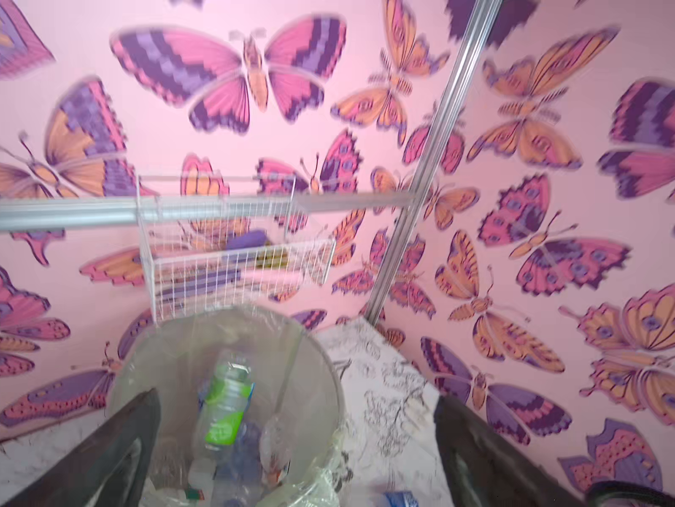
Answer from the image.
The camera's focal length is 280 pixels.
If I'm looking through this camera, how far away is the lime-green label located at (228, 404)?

The camera is 35.6 centimeters from the lime-green label located at (228, 404).

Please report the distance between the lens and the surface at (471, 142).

The camera is 71.6 centimeters from the surface at (471, 142).

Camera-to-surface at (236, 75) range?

About 41.4 centimeters.

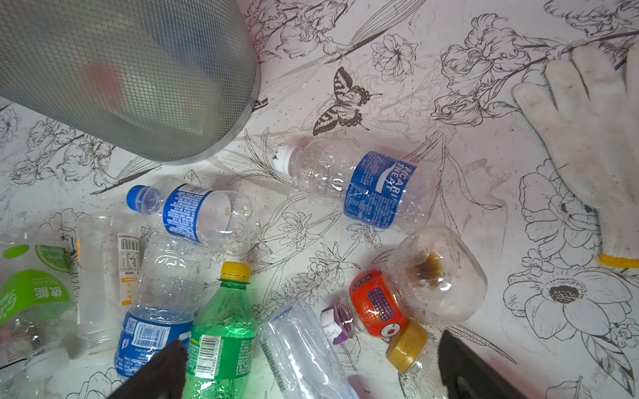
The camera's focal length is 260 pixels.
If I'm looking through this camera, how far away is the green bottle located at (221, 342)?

The camera is 22.6 centimeters from the green bottle located at (221, 342).

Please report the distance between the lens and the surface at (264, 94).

The camera is 34.9 centimeters from the surface at (264, 94).

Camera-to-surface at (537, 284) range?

About 24.9 centimeters.

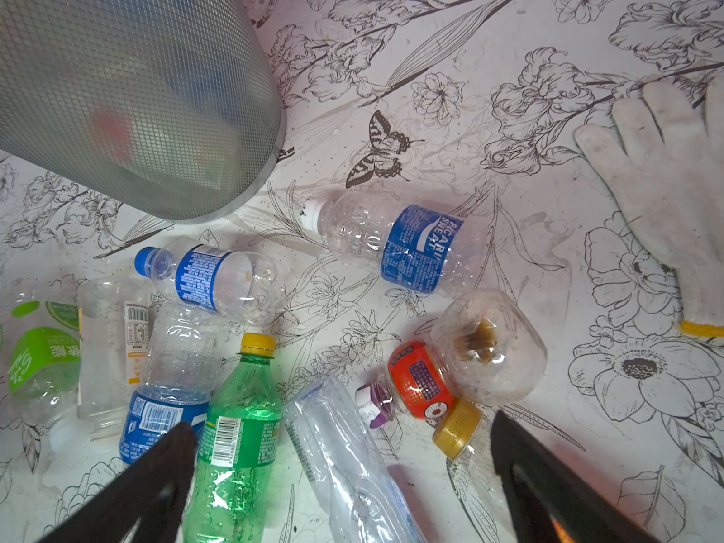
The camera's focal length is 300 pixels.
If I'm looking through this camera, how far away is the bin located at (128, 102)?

The camera is 18.9 centimeters from the bin located at (128, 102).

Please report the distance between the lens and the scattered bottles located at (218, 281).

The camera is 25.9 centimeters from the scattered bottles located at (218, 281).

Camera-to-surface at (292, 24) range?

About 38.9 centimeters.

